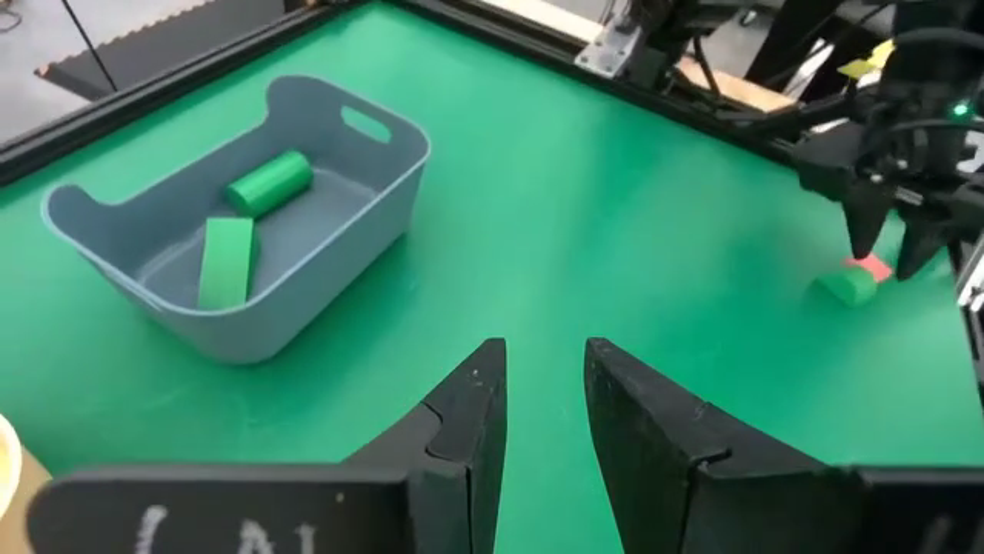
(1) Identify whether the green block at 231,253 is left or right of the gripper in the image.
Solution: left
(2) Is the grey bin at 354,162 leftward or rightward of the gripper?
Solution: left
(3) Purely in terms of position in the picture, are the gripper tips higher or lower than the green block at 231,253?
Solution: lower
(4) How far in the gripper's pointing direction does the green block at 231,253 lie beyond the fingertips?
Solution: 230 mm
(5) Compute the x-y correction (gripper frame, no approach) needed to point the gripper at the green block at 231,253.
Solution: left: 193 mm, then down: 42 mm
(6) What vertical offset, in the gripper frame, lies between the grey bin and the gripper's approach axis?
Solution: up: 8 mm
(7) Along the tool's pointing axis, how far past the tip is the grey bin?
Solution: 324 mm
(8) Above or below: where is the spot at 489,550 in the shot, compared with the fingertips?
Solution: below
